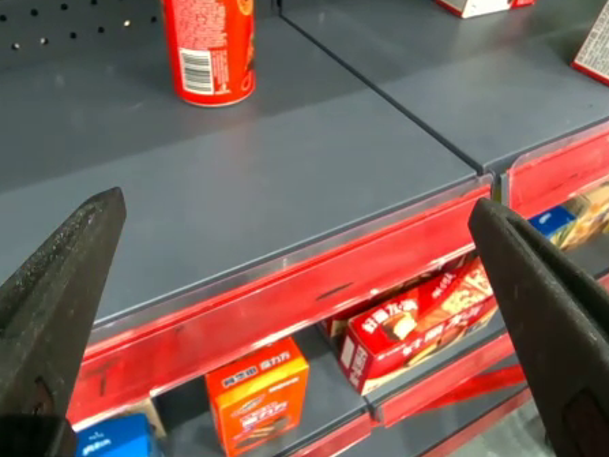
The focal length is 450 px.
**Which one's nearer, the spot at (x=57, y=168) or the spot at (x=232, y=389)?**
the spot at (x=57, y=168)

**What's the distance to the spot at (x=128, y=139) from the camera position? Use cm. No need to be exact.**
31 cm

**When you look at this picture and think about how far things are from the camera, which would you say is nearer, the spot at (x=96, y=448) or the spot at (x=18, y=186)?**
the spot at (x=18, y=186)

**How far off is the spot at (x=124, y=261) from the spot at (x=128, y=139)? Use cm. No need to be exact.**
11 cm

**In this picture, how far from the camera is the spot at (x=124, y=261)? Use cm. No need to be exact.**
24 cm

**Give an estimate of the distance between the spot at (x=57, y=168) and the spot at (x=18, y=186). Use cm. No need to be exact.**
3 cm

